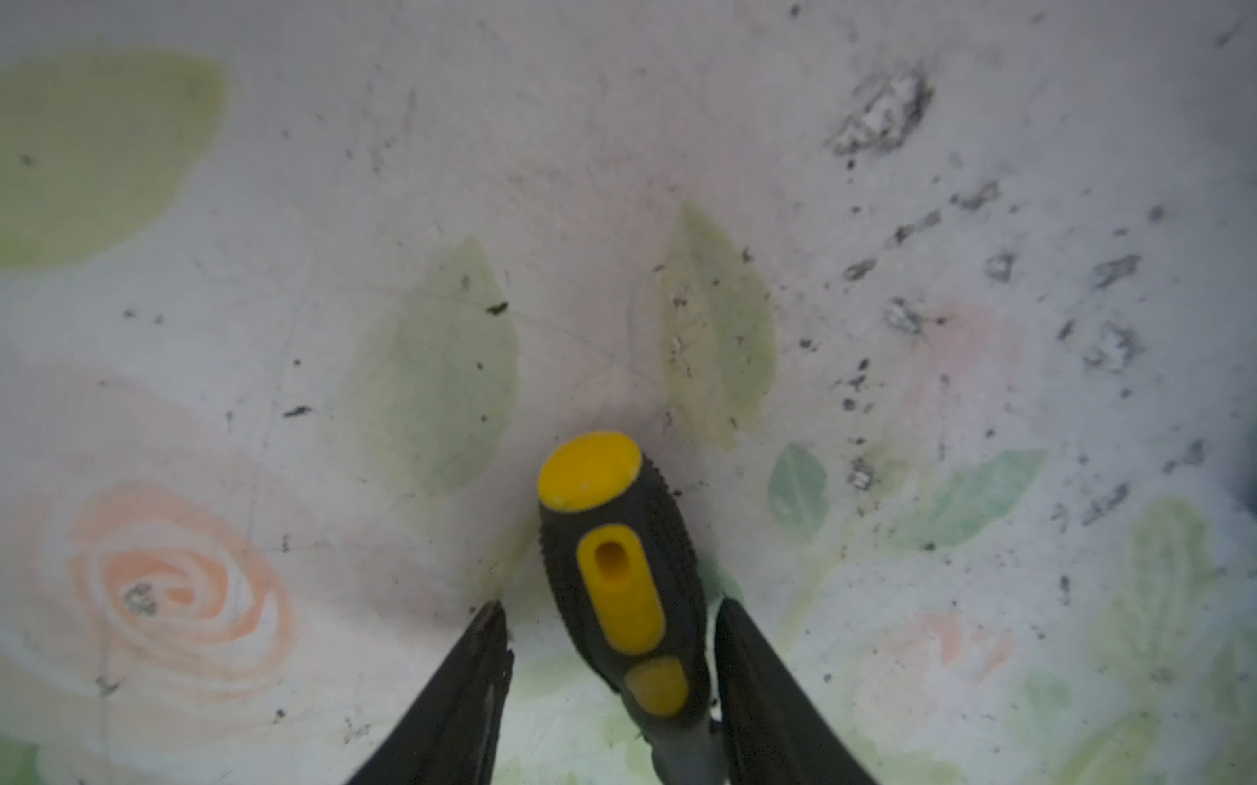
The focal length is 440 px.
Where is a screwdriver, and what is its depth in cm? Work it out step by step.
Pixel: (617, 551)
Opposite edges: (569, 635), (702, 593)
Span in the image = sqrt((702 - 569)^2 + (635 - 593)^2) = 139 px
True span: about 2.4 cm
Depth = focal length * true span / span in the image = 440 * 2.4 / 139 = 7.6 cm
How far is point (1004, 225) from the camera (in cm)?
8.2
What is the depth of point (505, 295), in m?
0.079
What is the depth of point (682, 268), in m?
0.080
